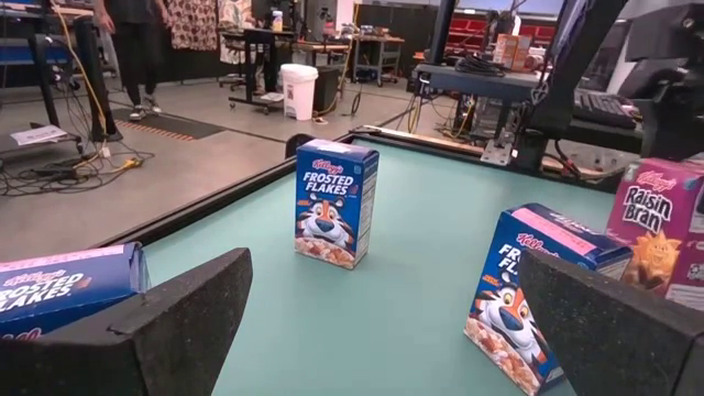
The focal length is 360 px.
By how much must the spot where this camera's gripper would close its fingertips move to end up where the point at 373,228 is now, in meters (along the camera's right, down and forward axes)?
(0.014, 0.016, 0.359)

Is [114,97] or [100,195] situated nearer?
[100,195]

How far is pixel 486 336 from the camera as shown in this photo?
0.949 ft

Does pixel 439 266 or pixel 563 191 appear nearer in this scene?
pixel 439 266

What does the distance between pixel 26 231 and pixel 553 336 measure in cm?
263.1

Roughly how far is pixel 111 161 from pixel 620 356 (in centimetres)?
360.5

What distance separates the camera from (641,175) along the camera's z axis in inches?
10.87

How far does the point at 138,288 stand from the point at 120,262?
0.064ft

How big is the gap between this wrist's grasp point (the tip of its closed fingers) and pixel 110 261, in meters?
0.140

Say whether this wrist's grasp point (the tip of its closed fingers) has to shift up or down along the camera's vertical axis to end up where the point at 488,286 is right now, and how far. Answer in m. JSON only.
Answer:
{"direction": "down", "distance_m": 0.048}

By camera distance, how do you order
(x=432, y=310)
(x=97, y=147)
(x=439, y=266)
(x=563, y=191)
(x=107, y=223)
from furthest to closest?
(x=97, y=147) → (x=107, y=223) → (x=563, y=191) → (x=439, y=266) → (x=432, y=310)

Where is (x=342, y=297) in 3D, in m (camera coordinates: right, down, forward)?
(-0.012, 0.093, 0.345)

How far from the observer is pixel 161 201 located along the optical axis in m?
2.414

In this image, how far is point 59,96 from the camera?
3.725 meters

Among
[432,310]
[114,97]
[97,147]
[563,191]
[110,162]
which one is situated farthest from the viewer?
[114,97]

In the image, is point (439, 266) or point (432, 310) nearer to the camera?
point (432, 310)

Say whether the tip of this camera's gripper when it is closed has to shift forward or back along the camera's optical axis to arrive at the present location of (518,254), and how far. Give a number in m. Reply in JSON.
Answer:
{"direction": "forward", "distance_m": 0.142}

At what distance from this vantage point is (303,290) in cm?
34.7

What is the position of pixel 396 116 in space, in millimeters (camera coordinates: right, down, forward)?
(612, -1266, 5255)

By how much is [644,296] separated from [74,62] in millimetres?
4135

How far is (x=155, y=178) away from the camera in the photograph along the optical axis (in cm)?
274.0

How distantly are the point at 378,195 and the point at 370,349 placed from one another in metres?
0.304

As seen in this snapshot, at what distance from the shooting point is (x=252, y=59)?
16.951 ft

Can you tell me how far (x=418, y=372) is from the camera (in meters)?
0.276

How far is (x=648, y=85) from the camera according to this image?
0.309 metres

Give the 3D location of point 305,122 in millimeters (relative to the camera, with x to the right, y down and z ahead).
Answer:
(-645, -1027, 4616)
